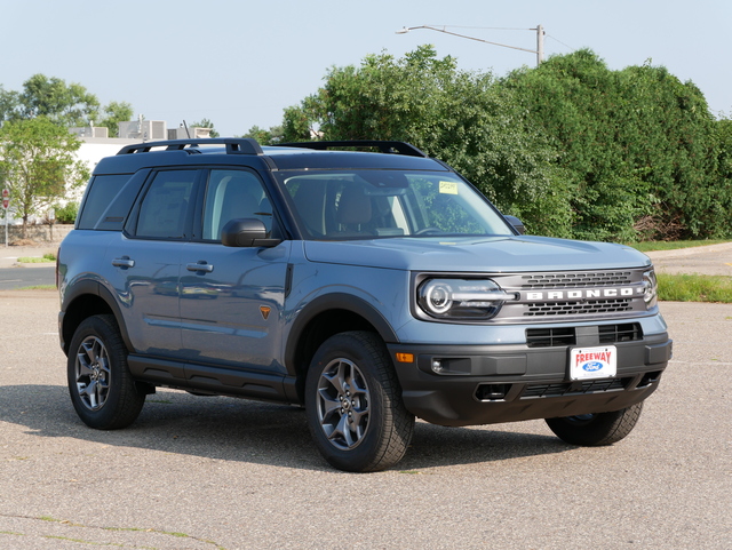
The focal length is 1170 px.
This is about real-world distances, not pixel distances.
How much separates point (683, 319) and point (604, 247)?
10413 mm

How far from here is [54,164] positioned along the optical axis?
53.2 metres

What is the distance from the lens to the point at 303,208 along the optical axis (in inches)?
288

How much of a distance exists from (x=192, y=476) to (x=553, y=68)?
37.8m

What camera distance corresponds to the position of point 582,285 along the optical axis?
6.51 m

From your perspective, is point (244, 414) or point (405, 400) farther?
point (244, 414)

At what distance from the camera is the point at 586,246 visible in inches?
274

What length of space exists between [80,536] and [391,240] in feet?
8.67

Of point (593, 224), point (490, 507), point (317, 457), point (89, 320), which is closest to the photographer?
point (490, 507)

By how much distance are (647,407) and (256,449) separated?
3.24 m

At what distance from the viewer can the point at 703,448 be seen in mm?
7336

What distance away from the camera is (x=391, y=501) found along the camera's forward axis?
19.4 ft

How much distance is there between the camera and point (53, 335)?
1512 cm

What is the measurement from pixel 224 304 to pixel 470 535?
2726 mm

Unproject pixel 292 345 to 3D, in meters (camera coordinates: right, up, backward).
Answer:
(-0.44, -0.42, -6.92)

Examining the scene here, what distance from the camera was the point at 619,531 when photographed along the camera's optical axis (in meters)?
5.29

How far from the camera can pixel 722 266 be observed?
30.3m

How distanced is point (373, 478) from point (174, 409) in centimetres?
337

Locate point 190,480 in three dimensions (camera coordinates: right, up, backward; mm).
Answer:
(-976, -1145, -6523)

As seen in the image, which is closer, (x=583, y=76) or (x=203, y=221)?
(x=203, y=221)

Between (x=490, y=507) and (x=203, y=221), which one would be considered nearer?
(x=490, y=507)

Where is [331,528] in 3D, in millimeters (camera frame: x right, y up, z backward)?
(-159, -1161, -5363)

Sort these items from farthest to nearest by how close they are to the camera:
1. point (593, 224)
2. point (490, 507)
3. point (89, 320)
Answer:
point (593, 224), point (89, 320), point (490, 507)
